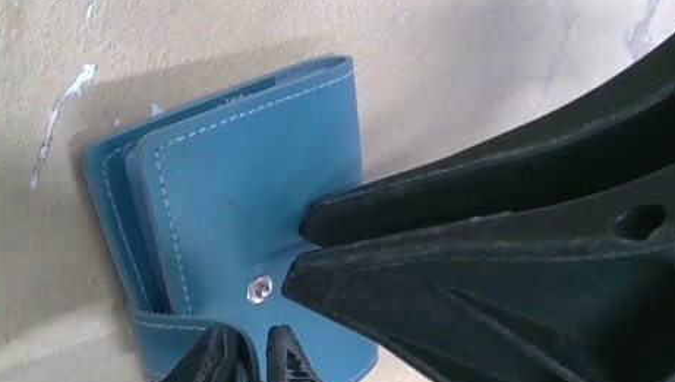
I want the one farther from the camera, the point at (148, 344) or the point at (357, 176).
The point at (357, 176)

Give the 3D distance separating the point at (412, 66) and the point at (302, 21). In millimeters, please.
52 mm

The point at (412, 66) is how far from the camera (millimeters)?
216 mm

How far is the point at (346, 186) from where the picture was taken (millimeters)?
184 mm

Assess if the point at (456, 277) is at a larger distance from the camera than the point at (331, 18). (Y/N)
N

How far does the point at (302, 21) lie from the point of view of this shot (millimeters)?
178 mm

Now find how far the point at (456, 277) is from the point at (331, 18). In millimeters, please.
86 mm

